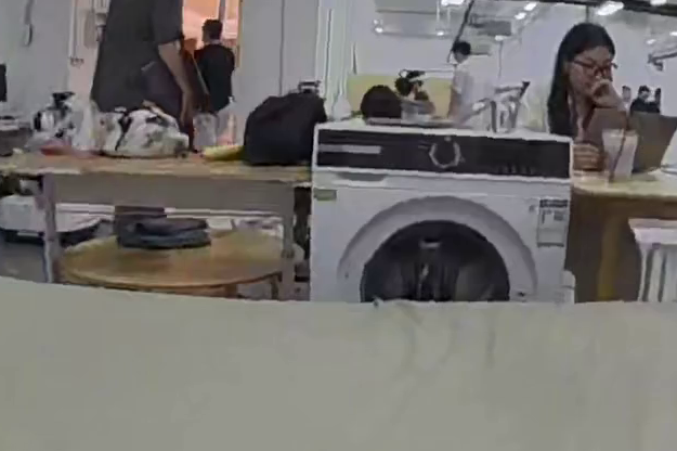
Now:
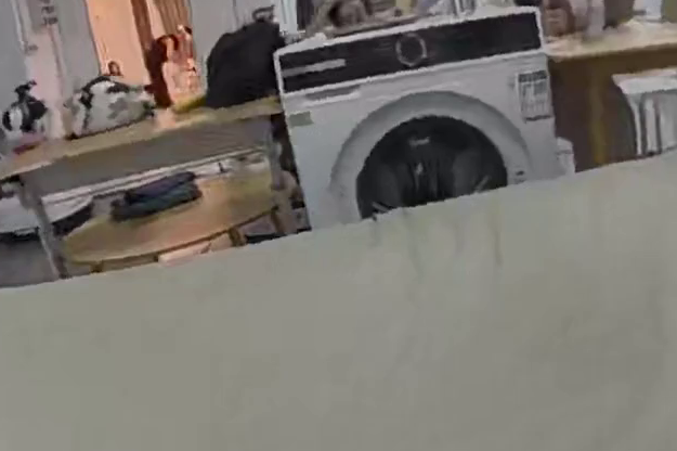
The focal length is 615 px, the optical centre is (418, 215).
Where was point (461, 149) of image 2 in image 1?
[470, 260]
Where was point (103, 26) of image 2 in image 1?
hidden
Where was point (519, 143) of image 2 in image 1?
[528, 265]
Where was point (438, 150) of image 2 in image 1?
[446, 256]
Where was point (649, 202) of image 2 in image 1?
[644, 341]
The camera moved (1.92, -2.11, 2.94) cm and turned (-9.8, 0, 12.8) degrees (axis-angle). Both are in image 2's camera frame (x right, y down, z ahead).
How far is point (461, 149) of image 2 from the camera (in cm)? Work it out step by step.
Same point in image 1: (470, 260)
Lens distortion: small
Without the rotation = (470, 260) rotated by (9.8, 0, -12.8) degrees = (467, 143)
Disparity in x = 467 - 461 = 6 px, too small to triangulate
Estimated depth ~ 138.0 cm
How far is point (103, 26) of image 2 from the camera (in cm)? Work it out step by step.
Same point in image 1: hidden, so can't triangulate
Estimated depth ~ 586.0 cm
